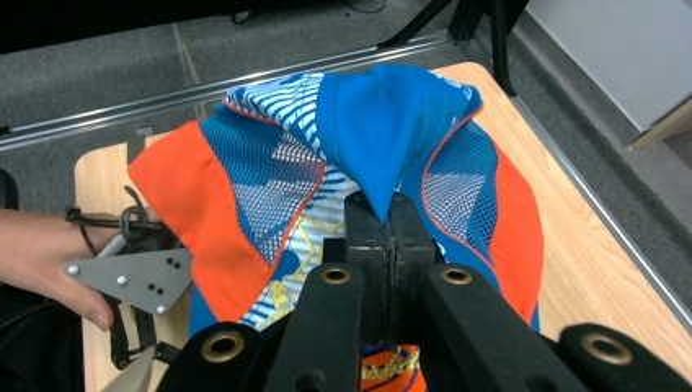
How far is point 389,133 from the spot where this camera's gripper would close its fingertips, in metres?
0.028

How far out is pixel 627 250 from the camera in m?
1.064

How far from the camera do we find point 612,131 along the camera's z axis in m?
1.334

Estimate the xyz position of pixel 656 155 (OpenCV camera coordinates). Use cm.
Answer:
(115.7, -15.2, 130.2)

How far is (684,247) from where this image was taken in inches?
44.52

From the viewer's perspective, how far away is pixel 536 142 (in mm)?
502

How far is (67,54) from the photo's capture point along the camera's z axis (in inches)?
52.80

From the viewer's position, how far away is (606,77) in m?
1.308

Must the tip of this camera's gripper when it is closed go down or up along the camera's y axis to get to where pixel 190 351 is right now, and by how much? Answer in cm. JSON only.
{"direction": "down", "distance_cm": 1.7}

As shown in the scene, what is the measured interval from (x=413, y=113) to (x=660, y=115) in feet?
5.012

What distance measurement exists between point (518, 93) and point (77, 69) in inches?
66.80

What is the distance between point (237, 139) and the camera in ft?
0.467

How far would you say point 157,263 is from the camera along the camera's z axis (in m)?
0.258

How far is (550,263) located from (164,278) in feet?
1.340

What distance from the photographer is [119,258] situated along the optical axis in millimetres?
242

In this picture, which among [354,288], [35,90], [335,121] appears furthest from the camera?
[35,90]

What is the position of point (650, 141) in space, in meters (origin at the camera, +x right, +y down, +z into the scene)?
(1.116, -0.203, 1.282)

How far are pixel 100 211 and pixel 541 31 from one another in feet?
5.593

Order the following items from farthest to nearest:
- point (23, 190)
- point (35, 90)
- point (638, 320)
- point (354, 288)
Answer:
point (35, 90)
point (23, 190)
point (638, 320)
point (354, 288)

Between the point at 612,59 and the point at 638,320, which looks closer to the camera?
the point at 638,320

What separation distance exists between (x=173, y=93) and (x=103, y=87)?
0.868 feet

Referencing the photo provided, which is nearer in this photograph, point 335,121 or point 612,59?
point 335,121

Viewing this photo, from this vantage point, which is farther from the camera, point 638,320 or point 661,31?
point 661,31

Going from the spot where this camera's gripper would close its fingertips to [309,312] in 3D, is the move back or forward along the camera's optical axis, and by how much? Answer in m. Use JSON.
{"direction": "back", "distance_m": 0.051}

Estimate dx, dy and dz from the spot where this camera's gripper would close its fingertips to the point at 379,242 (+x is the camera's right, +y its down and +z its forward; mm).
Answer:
(-1, 3, -27)

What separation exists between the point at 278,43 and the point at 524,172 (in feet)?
4.109

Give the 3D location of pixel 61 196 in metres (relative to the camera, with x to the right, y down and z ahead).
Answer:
(-0.879, 0.000, 1.090)
